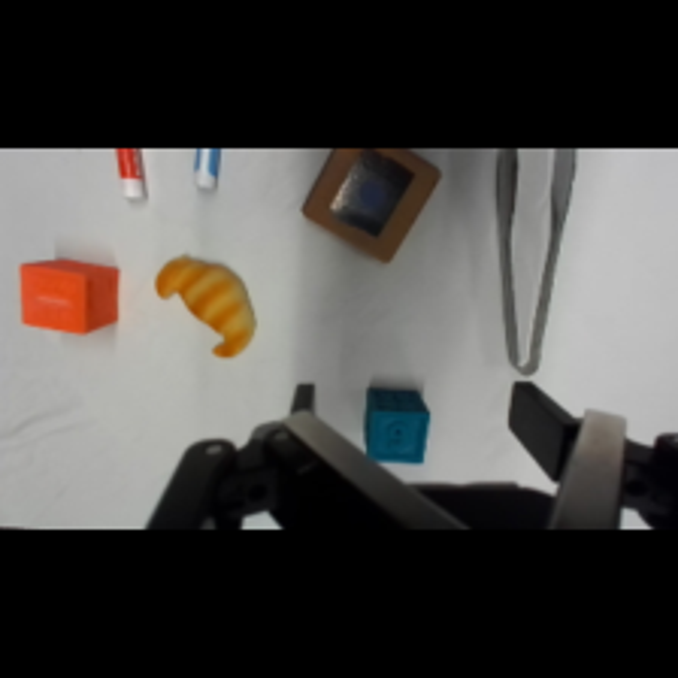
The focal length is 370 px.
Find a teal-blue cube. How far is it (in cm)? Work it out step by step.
Location: (398, 422)
Edge pixels: (398, 391), (398, 461)
Size in the image = 461 - 391 = 70 px
True size ~ 6.9 cm
Depth = focal length * true size / size in the image = 370 * 6.9 / 70 = 36.5 cm
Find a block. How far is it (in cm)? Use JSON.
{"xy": [62, 295], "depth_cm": 31.7}
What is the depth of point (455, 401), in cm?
40.4
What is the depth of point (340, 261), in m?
0.36
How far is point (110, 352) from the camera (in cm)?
38.3
